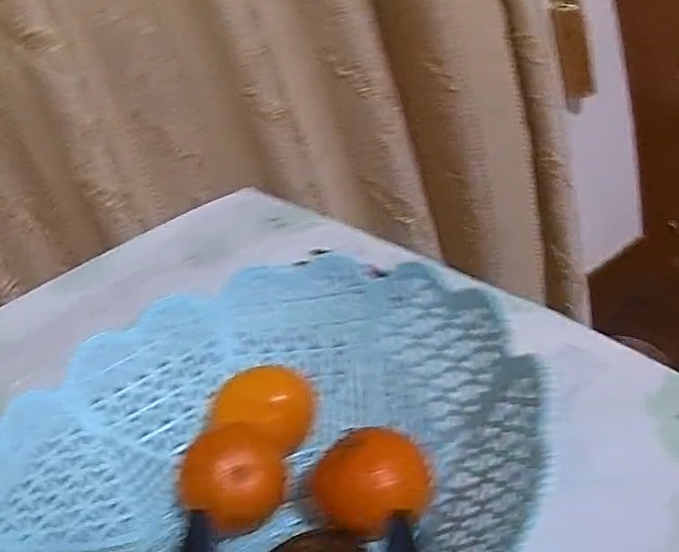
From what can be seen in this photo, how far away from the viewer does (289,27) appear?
0.749 metres

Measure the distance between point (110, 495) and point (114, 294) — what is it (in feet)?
0.781

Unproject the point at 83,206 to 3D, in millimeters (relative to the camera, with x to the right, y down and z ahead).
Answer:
(-291, -87, 669)

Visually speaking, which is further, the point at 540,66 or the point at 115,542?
the point at 540,66

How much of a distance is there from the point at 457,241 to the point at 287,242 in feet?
1.802

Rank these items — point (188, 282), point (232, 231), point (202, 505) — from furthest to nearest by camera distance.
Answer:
point (232, 231), point (188, 282), point (202, 505)

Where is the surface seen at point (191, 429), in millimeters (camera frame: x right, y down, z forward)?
(-65, 66, 259)

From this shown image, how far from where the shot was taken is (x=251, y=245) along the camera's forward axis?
44.7 cm

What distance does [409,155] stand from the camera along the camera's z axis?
0.845 meters

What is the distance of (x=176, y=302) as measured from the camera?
10.84 inches

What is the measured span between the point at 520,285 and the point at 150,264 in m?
0.669

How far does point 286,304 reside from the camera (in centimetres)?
27.0

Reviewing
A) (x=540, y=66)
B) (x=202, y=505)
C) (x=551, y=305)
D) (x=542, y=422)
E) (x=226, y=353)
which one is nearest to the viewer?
(x=542, y=422)

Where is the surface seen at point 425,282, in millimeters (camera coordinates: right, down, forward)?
(32, 2, 229)

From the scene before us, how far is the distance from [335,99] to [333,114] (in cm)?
2.2

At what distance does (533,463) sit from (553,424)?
0.085 m

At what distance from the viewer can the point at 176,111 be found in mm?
759

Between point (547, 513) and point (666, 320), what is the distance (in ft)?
4.679

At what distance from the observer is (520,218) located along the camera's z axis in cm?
93.6

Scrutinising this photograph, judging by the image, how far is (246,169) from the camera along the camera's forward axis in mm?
809

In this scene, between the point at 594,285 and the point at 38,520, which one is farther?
the point at 594,285

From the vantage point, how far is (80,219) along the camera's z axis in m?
0.686

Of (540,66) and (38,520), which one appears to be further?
(540,66)
